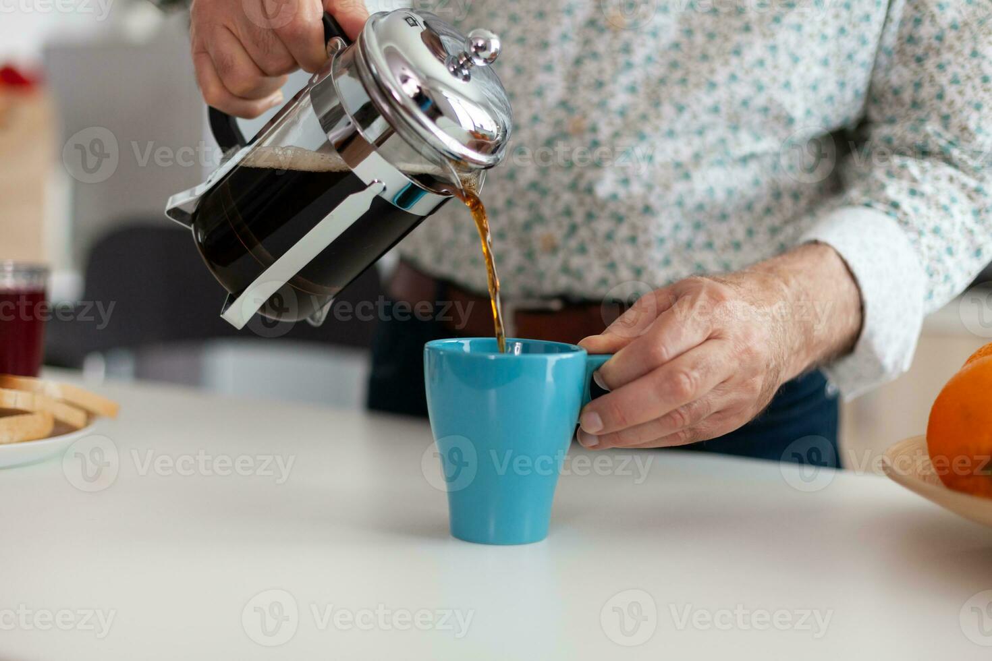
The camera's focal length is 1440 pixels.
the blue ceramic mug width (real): 7.4 cm.
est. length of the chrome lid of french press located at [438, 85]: 9.8 cm.
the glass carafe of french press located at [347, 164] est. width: 9.5 cm.
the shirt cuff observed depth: 94.6 cm.
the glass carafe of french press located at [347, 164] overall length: 19.8 cm.
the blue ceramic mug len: 10.9 cm.
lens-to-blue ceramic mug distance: 75.7 cm.
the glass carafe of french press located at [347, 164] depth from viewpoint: 76.8 cm.
